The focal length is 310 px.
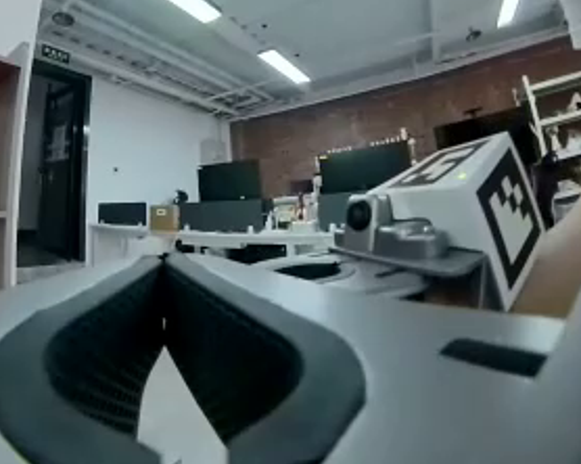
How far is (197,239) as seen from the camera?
8.740ft

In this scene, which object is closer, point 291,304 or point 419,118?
point 291,304

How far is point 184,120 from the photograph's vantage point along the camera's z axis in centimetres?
436.6

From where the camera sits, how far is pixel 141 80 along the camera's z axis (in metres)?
3.294

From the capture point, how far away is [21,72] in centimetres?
36.3

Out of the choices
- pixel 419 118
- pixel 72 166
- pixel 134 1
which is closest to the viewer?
pixel 134 1

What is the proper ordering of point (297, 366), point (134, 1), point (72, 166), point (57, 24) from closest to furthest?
point (297, 366)
point (57, 24)
point (134, 1)
point (72, 166)

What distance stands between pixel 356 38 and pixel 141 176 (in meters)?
3.227

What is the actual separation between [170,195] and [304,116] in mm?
2282

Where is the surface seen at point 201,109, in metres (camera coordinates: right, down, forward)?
(-1.306, -1.859, 4.526)

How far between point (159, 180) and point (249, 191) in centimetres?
196.7

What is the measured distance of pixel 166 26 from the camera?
2.494 meters

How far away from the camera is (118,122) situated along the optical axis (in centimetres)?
328.4

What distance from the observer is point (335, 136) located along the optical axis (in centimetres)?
456.8

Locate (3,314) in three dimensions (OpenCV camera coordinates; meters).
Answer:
(-0.067, 0.028, 0.061)

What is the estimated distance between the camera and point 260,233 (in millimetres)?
2476

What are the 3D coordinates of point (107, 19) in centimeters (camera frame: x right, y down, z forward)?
(-152.8, -183.2, 200.5)

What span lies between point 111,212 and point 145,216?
0.494 m

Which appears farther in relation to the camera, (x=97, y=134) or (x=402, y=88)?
(x=402, y=88)

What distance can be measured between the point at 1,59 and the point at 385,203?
1.966ft

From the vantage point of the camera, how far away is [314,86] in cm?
448.8

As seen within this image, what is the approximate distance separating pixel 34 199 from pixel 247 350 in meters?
4.004
